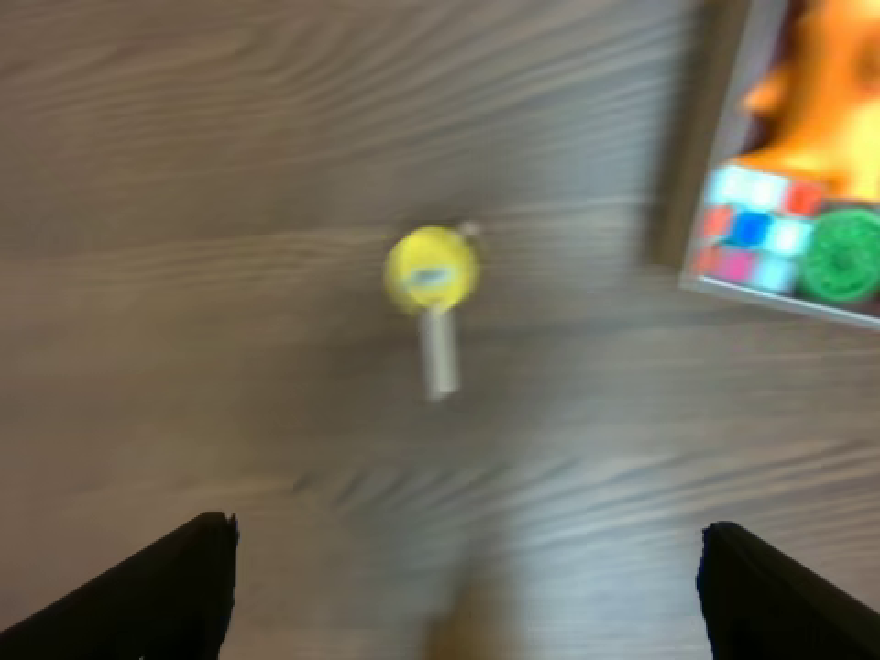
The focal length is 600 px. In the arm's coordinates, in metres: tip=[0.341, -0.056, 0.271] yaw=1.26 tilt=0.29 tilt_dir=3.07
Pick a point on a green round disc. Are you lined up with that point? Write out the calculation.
Green round disc: at (849, 257)
Where the gripper would land: (501, 306)
Offset right in the image ~ 0.189 m
Offset up in the image ~ 0.034 m
Image right, in the arm's axes = (cos(yaw), sin(yaw)) = (cos(1.26), sin(1.26)) = (0.306, 0.952)
Image up, in the arm's axes = (-sin(yaw), cos(yaw)) = (-0.952, 0.306)
Move = offset right * image right + offset up * image up = 0.189 * (0.306, 0.952) + 0.034 * (-0.952, 0.306) = (0.025, 0.190) m
Goal = tip + move = (0.341, -0.056) + (0.025, 0.190) = (0.366, 0.134) m
Distance to move = sqrt(0.025**2 + 0.190**2) = 0.192 m
Lined up (within 0.02 m)? 0.192 >= 0.02, so no
